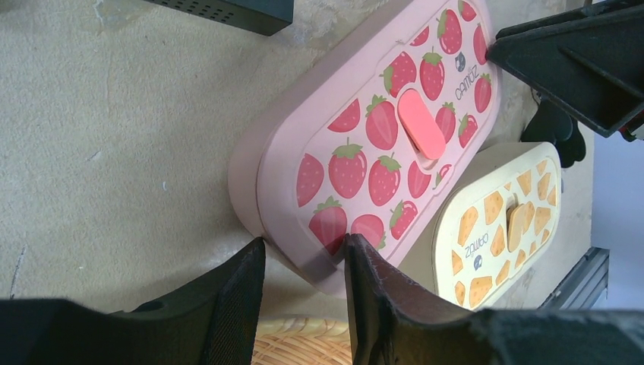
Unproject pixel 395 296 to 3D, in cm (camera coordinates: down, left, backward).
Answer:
(2.7, -1.7, -8.0)

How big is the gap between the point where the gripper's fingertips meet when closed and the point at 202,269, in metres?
0.058

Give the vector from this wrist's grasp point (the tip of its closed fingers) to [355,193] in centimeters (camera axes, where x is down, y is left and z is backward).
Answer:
(-2.1, -2.1, 0.0)

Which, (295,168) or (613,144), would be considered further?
(613,144)

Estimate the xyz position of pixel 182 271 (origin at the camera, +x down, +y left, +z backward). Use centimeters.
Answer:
(4.1, 7.0, -15.6)

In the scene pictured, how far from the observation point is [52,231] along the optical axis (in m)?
0.126

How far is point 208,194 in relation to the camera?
160 millimetres

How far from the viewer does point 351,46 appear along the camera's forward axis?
15.3 centimetres

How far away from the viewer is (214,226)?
6.42 inches

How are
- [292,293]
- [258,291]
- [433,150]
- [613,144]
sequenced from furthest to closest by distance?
[613,144] > [292,293] > [433,150] > [258,291]

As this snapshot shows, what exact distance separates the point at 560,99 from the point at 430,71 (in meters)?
0.085

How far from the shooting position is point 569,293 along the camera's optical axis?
48.7 cm

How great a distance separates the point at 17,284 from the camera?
0.122 meters

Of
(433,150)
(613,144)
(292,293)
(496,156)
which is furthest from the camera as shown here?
(613,144)

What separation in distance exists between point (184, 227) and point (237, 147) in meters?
0.046

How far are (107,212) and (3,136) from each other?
42mm

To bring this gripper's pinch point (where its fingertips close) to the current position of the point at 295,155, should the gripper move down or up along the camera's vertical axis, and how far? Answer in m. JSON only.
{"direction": "up", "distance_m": 0.036}

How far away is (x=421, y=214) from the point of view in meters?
0.178

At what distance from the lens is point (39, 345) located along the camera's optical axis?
0.030m

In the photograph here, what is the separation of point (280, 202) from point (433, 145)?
0.302 feet

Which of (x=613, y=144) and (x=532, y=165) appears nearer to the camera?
(x=532, y=165)

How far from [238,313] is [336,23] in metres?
0.169

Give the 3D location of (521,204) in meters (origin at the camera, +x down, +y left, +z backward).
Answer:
(0.015, -0.146, -0.244)

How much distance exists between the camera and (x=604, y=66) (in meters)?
0.173

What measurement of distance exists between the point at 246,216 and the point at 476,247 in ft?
0.520

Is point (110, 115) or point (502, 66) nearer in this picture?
point (110, 115)

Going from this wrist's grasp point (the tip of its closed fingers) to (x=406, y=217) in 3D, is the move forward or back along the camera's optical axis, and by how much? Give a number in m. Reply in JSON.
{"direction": "forward", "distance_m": 0.023}
